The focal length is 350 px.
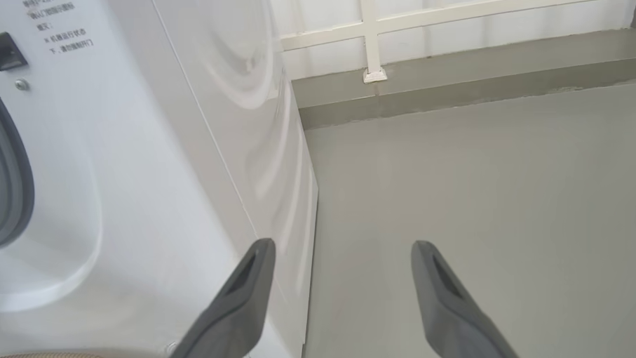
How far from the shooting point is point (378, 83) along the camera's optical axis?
3.134 ft

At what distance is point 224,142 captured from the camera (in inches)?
12.08

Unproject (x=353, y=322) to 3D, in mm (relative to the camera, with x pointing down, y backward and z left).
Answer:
(208, -486, -51)

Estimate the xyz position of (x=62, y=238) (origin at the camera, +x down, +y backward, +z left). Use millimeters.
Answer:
(55, -321, 239)

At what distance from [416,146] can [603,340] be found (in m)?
0.527

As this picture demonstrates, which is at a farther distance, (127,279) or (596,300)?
(596,300)

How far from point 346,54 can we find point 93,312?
862 millimetres

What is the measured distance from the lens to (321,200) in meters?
0.726

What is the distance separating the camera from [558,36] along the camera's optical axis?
3.177 ft

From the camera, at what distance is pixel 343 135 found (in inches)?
37.12

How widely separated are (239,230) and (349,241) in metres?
0.333

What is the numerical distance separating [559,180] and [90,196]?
722 mm

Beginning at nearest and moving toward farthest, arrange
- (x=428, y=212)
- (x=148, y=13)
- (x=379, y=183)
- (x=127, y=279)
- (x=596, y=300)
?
(x=148, y=13) < (x=127, y=279) < (x=596, y=300) < (x=428, y=212) < (x=379, y=183)

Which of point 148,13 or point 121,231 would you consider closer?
point 148,13

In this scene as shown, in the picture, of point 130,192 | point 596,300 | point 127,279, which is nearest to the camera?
point 130,192

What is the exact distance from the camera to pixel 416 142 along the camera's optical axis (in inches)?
32.65

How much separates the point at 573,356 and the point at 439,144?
514mm

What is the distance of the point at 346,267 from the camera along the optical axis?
1.867 ft

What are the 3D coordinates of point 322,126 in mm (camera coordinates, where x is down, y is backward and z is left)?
(-146, -970, -13)

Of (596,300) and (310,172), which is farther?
(310,172)

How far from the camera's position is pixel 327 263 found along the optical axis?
58.2 centimetres

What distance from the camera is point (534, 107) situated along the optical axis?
2.746 ft

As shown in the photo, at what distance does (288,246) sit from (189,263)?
16.7 cm
